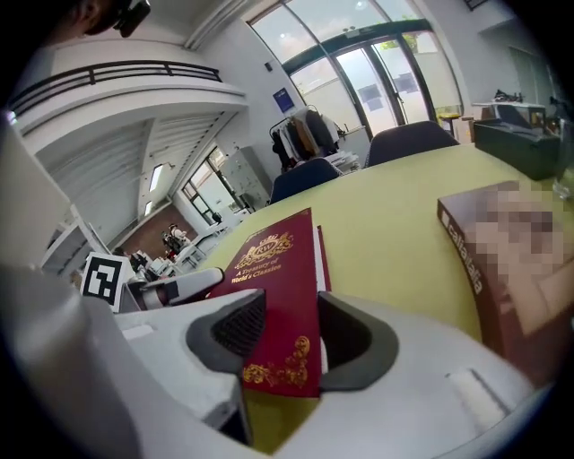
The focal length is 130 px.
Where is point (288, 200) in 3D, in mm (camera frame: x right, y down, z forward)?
(-11, -104, 563)

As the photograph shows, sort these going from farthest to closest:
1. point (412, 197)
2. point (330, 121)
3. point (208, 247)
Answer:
point (208, 247) → point (330, 121) → point (412, 197)

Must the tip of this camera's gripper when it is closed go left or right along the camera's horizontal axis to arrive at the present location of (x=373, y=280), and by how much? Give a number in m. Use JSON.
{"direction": "right", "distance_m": 0.109}

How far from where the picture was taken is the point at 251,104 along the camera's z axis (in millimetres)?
2303

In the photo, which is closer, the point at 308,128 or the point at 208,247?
the point at 308,128

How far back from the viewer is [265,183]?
313.7 cm

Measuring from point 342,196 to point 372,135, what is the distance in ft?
10.34

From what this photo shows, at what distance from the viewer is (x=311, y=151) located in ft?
7.50

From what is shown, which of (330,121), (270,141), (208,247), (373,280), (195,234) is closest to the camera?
(373,280)

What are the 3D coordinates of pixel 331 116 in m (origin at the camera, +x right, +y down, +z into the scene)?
(0.848, -2.296, 2.335)

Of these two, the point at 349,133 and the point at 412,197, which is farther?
the point at 349,133

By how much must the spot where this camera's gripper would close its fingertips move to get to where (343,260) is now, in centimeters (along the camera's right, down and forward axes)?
(8.7, 0.1, 8.8)

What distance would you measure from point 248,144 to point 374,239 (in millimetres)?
3531

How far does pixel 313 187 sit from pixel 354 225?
1.073ft

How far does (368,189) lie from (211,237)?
6.29m

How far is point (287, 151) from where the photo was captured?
7.689ft

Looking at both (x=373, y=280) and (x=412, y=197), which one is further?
(x=412, y=197)

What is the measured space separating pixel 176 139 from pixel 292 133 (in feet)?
8.37

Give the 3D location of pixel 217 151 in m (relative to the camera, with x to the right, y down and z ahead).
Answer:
(-2.166, -2.185, 3.417)

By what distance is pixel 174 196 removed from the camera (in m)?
4.71

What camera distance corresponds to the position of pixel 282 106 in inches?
87.56

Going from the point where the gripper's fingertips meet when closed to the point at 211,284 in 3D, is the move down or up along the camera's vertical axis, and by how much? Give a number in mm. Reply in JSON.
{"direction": "down", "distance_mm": 25}

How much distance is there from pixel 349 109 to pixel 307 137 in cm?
122.3

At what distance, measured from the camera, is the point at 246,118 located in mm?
2523

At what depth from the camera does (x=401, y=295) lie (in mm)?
113

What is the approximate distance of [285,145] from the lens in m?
2.29

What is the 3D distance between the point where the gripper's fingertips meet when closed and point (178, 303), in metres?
0.12
